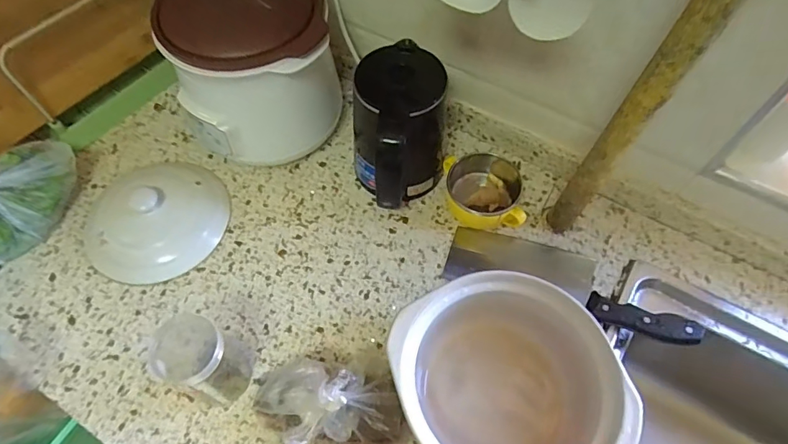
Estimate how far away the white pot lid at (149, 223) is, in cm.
61.9
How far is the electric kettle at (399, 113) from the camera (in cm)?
60.2
